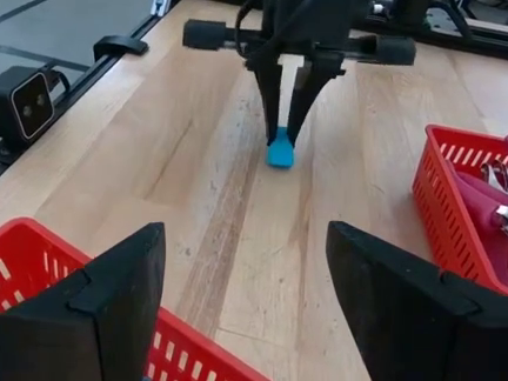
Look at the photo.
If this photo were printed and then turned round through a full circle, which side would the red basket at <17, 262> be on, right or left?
left
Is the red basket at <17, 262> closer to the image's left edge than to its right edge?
yes
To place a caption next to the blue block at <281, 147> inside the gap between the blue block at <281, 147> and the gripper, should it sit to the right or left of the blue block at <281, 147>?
left
